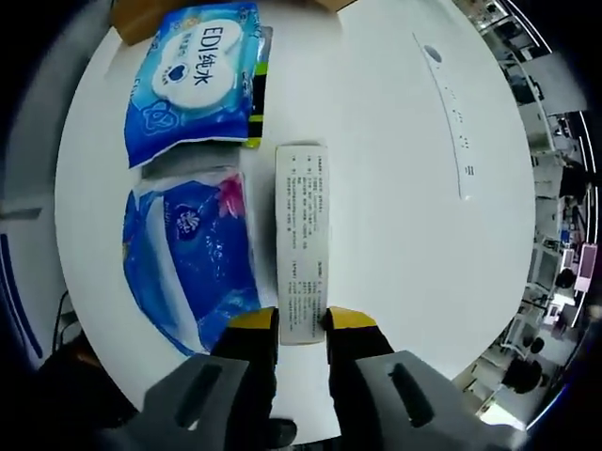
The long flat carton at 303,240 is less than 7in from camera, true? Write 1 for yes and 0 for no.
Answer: 1
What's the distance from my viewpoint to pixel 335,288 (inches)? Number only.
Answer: 6.8
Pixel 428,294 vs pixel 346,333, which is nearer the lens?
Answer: pixel 346,333
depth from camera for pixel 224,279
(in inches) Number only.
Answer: 4.2
